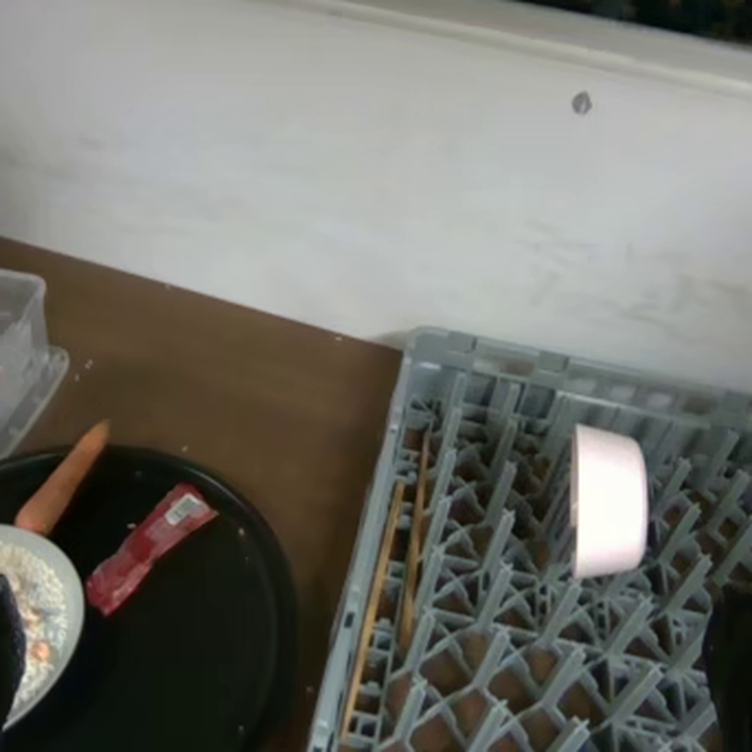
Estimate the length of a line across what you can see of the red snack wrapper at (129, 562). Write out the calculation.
Actual span: about 12.7 cm
Edges: (88, 601), (200, 496)
Span in pixels = sqrt((200 - 88)^2 + (601 - 496)^2) = 154 px
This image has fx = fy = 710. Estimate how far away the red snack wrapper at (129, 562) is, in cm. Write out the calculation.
Depth = focal length * actual span / span in pixels = 710 * 12.7 / 154 = 58.6 cm
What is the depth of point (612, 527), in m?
0.495
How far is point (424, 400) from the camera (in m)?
0.782
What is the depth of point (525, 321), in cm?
79.2
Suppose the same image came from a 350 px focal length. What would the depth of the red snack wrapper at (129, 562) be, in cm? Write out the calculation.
Depth = focal length * actual span / span in pixels = 350 * 12.7 / 154 = 28.9 cm
